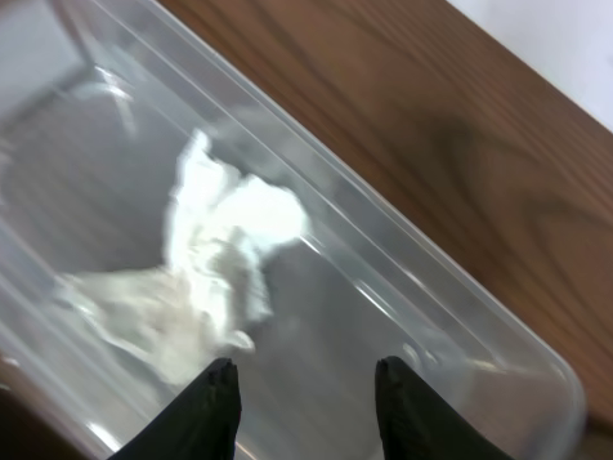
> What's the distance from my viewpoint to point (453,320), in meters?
0.28 meters
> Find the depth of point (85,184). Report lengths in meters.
0.25 meters
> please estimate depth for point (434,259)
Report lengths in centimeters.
28 centimeters
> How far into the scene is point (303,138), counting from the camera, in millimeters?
290 millimeters
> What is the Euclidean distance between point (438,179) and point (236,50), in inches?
7 inches
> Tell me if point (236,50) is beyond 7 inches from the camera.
yes
